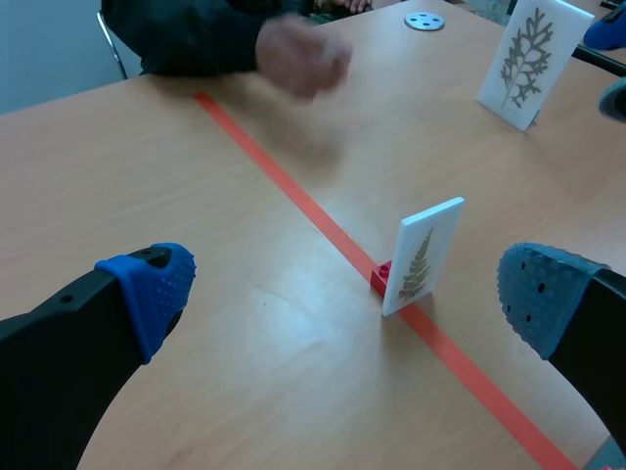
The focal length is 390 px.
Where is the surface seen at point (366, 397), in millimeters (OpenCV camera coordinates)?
(38, 116, 289)

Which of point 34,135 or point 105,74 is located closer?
point 34,135

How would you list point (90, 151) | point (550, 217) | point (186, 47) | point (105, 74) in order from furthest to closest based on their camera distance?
point (105, 74) → point (186, 47) → point (90, 151) → point (550, 217)

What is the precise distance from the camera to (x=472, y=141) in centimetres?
48.3

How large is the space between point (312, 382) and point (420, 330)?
0.100m

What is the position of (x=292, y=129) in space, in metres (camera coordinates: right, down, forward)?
(-0.029, -0.143, 0.486)

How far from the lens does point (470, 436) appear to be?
0.897 feet

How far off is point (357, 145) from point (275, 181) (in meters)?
0.116

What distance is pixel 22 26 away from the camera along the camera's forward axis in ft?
2.867

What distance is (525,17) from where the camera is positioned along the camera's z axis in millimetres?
453

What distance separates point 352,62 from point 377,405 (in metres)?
0.501

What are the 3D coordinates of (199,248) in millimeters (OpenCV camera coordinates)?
(-113, 5, 370)

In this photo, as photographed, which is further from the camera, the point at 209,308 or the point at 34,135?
the point at 34,135

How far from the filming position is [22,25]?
87.3 centimetres

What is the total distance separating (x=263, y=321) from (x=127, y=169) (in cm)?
25.1

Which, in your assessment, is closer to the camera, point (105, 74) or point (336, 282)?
point (336, 282)

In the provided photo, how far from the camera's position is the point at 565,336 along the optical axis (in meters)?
0.088

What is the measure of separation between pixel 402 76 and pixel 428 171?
8.09 inches

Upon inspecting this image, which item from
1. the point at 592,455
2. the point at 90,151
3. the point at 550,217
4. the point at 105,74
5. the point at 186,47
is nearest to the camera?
the point at 592,455

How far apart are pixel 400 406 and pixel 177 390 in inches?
6.61

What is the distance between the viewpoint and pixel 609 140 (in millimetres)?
495

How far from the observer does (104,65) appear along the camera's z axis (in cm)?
101.9

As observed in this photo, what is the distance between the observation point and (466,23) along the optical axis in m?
0.679
